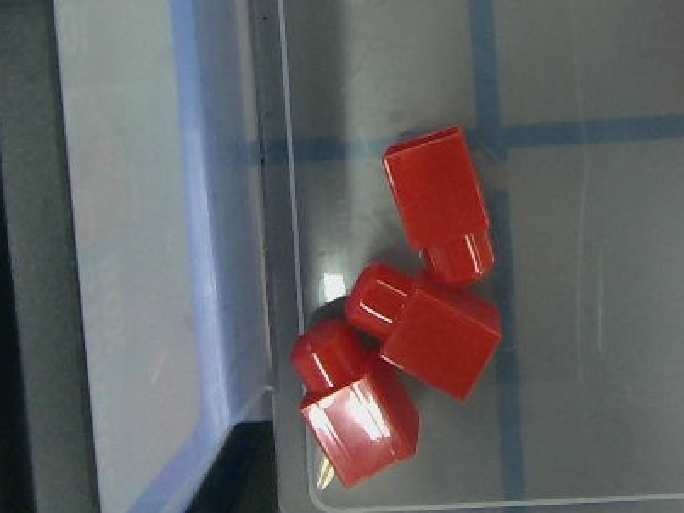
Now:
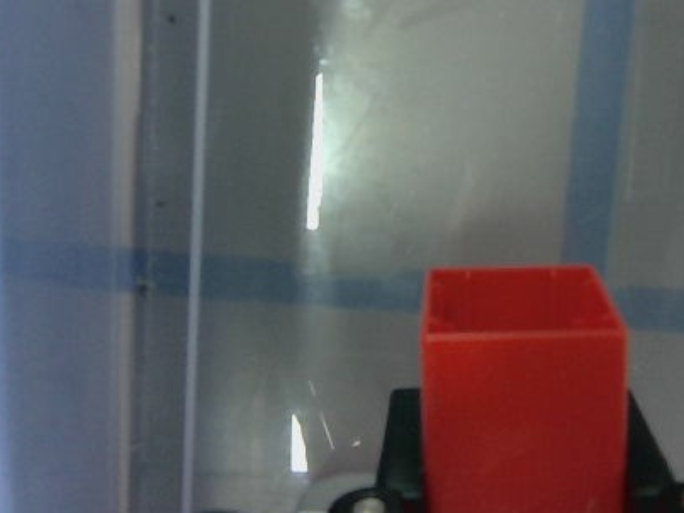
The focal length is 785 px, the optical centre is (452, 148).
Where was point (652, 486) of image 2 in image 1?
on the gripper
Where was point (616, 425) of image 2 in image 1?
on the gripper
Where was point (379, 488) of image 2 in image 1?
on the gripper
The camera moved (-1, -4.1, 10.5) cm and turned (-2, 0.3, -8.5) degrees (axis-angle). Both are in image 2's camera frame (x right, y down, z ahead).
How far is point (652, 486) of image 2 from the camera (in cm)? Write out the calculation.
Same point in image 1: it moves with the camera, so can't triangulate
Depth ≈ 12.0 cm
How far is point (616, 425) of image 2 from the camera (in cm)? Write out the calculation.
Same point in image 1: it moves with the camera, so can't triangulate
Depth ≈ 12.6 cm
